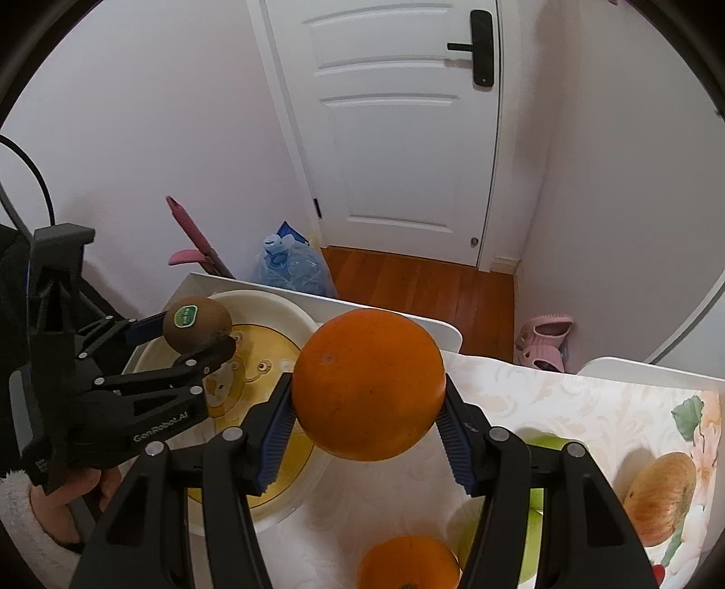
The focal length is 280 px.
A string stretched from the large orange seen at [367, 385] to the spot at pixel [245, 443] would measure 4.1 cm.
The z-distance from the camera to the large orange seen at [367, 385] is 8.2 cm.
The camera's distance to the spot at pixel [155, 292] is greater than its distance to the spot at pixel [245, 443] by 52.5 cm.
